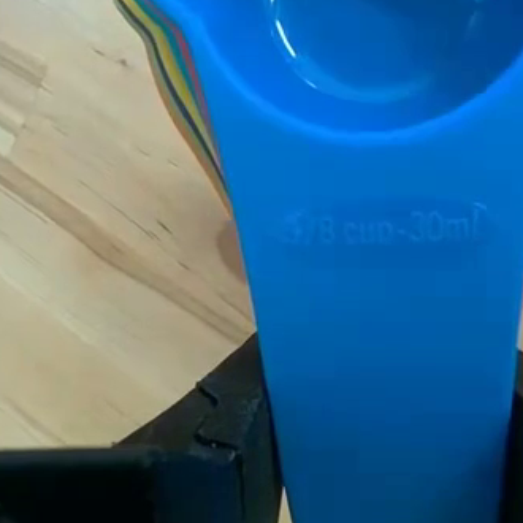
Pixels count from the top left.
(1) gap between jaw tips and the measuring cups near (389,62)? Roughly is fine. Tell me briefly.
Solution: The gap between the jaw tips and the measuring cups near (389,62) is about 62 mm.
